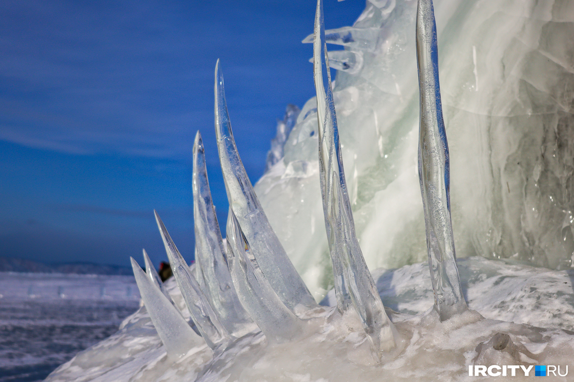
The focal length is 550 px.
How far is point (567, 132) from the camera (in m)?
1.02
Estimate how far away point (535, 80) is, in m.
1.04
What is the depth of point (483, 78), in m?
1.07
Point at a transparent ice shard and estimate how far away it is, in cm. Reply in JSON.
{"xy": [254, 213], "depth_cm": 80.9}
